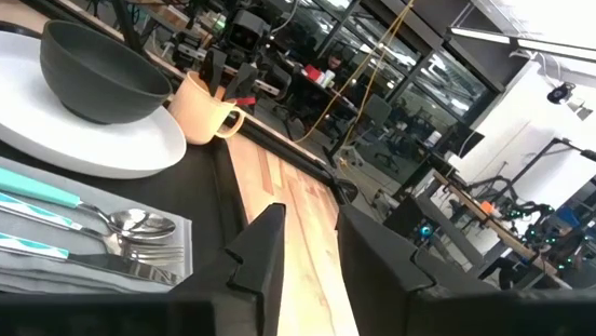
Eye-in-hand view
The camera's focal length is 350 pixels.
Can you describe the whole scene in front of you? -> I see a tilted view of a wooden surface, with a dark bowl on a white plate, a light orange mug and some cutlery on a grey cloth to the left. Dark gripper fingers show at the bottom. Behind is a busy indoor workspace with glass panels, cables, equipment and bright lights.
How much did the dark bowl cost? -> I can't tell from the photo.
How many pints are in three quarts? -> Six pints.
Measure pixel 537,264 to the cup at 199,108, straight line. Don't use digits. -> three hundred fifty-two centimetres
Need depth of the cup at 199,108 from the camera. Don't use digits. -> fifty centimetres
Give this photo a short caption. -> Tableware beside a wooden tabletop in a workshop
